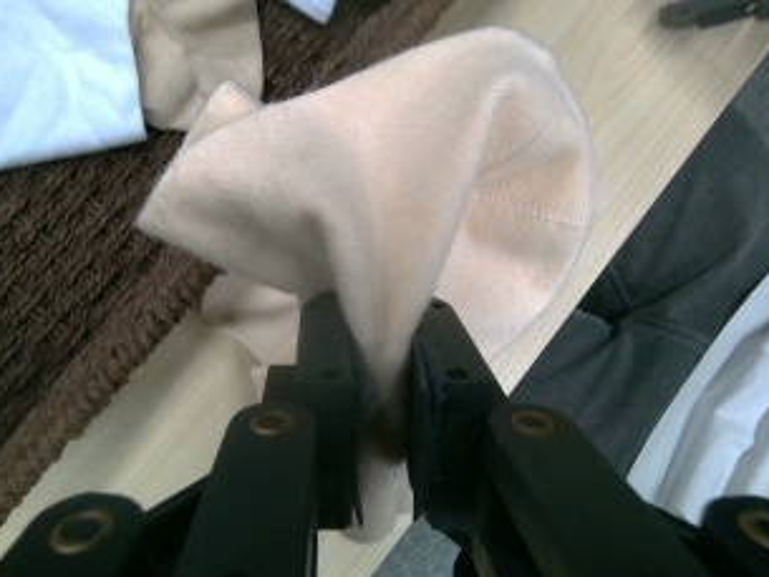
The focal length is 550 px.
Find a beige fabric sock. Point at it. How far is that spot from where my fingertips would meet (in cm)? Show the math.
Where the fingertips would meet: pixel (367, 339), depth ≈ 11.4 cm
Beige fabric sock: pixel (195, 36), depth ≈ 23.6 cm
Forward = object depth − fingertip depth = 23.6 − 11.4 = 12.2 cm
Right of the fingertips ≈ -6.4 cm
Down from the fingertips ≈ -12.3 cm
Total distance = √(forward² + right² + down²) = √(12.2² + (-6.4)² + (-12.3)²) = 18.5 cm
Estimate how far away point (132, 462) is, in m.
0.26
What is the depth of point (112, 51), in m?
0.23
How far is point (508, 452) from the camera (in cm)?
6.6
